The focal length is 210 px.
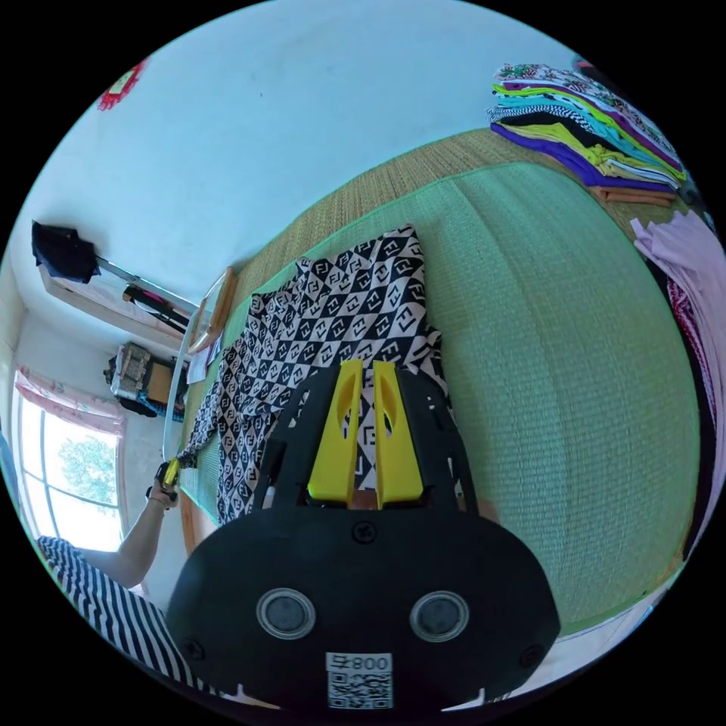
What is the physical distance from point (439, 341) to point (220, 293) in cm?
104.0

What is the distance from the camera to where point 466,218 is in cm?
29.8

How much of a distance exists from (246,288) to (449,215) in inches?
32.82

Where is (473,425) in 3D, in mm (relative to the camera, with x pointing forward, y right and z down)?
(227, 124, 62)

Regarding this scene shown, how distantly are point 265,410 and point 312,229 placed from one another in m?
0.584

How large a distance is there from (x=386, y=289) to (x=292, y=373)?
0.250 meters

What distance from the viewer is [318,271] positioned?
1.534 ft

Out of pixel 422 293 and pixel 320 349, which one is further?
pixel 320 349

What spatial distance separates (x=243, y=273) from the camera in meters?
0.913

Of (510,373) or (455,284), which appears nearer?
(510,373)

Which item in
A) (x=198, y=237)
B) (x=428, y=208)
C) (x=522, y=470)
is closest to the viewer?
(x=522, y=470)

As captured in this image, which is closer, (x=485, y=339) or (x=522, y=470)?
(x=522, y=470)

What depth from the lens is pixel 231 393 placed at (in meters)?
0.553

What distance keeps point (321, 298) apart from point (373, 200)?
331 millimetres

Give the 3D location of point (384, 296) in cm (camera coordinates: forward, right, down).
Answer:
(33.9, 2.9, -12.3)

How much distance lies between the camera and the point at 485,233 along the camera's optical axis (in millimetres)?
272

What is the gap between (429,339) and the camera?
0.265 meters

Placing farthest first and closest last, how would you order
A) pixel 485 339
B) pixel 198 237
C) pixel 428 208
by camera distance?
pixel 198 237 > pixel 428 208 > pixel 485 339

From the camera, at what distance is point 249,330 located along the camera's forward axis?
0.588 metres

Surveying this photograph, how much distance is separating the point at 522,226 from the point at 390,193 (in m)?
0.362

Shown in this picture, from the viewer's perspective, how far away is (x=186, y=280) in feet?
3.188

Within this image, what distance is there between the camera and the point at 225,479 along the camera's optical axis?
0.471 metres

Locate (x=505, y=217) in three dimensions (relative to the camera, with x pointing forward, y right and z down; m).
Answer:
(0.257, 0.234, -0.259)
